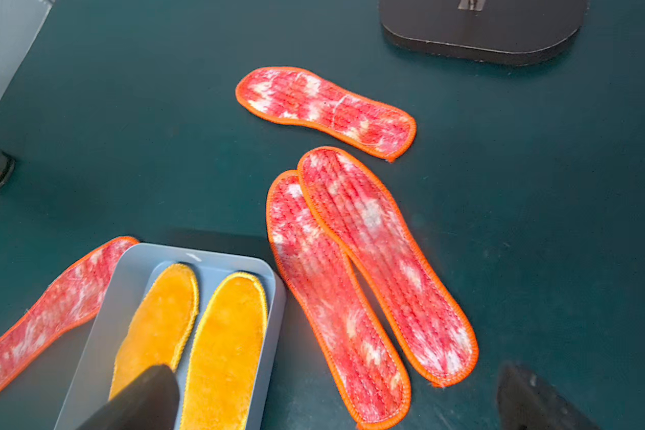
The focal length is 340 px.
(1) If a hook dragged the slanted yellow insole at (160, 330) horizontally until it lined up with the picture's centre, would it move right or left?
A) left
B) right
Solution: B) right
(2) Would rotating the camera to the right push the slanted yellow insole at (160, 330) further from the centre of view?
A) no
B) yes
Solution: B) yes
